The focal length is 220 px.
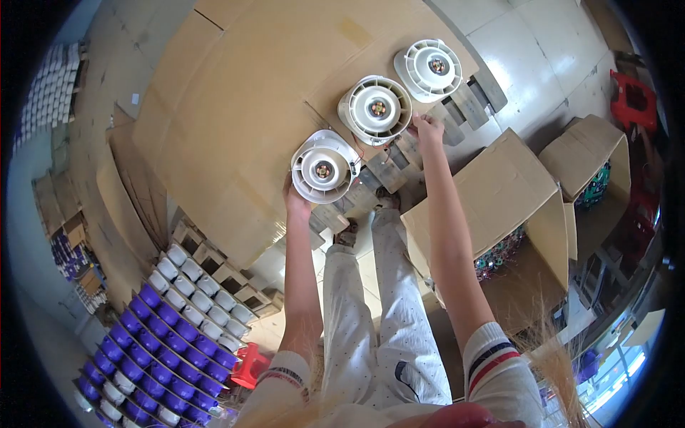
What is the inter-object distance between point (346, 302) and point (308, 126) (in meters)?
0.49

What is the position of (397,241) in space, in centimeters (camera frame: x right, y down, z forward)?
(19.8, 10.3, 75.3)

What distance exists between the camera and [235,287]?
1302mm

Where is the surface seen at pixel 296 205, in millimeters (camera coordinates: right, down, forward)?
(-95, -15, 456)

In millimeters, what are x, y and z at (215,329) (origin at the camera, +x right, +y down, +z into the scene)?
(-753, 692, 1007)

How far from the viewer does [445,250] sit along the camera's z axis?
286 mm

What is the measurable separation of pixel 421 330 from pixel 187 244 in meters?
1.42

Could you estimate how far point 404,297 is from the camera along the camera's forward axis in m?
0.51

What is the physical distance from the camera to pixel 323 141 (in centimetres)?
40.9

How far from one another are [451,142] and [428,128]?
32.0 centimetres

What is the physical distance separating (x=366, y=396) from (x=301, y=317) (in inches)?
10.91

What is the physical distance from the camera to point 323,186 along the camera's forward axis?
45.5 centimetres

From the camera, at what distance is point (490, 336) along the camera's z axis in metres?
0.17

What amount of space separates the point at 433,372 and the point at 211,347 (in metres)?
1.14

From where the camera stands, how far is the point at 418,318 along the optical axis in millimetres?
466

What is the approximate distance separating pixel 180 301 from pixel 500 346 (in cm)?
141.1

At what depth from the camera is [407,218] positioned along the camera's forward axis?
22.72 inches

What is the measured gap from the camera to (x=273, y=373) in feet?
0.69
